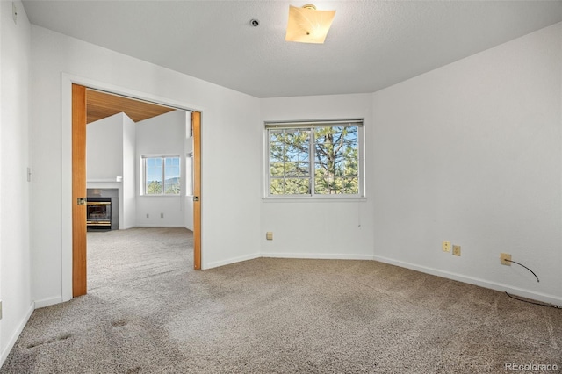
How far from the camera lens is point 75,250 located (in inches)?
97.9

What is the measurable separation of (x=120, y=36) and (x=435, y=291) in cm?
364

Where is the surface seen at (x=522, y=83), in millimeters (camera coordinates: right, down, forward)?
(2163, -923, 2518)

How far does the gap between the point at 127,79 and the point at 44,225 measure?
4.98 feet

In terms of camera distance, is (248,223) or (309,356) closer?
(309,356)

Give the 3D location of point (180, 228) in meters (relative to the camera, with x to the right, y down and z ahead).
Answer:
(-2.47, 1.02, 6.91)

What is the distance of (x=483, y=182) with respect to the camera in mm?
2777

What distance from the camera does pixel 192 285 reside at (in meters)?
2.81

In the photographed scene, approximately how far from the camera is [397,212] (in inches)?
140

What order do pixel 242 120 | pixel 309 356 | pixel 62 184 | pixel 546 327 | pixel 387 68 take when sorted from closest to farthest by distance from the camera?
pixel 309 356 → pixel 546 327 → pixel 62 184 → pixel 387 68 → pixel 242 120

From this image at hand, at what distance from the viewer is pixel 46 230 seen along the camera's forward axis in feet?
7.57

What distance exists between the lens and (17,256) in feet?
6.14

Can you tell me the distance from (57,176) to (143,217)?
207 inches

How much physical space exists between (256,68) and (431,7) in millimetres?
1684

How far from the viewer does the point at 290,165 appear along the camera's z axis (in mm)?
4094

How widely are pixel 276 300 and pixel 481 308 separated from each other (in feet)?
5.44

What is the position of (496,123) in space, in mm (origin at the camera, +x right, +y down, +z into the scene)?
(2053, -606, 2682)

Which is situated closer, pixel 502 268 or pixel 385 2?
pixel 385 2

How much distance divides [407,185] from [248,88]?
234 centimetres

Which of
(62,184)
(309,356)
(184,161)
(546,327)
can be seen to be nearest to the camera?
(309,356)

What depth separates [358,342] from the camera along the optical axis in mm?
1747

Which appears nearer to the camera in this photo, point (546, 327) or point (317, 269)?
point (546, 327)

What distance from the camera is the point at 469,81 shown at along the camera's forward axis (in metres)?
2.86
